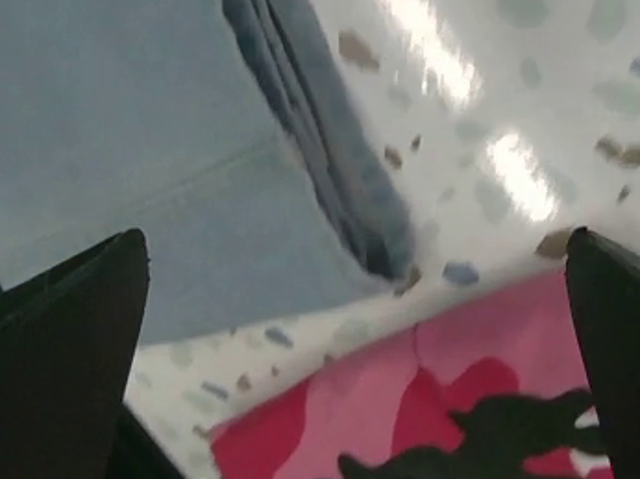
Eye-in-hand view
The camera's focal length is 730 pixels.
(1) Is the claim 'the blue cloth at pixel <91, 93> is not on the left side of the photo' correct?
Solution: no
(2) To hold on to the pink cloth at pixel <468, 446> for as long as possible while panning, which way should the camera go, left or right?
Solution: right
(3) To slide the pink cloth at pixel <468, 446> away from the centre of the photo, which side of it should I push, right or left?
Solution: left
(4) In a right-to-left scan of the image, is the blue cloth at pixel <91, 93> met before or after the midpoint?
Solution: after
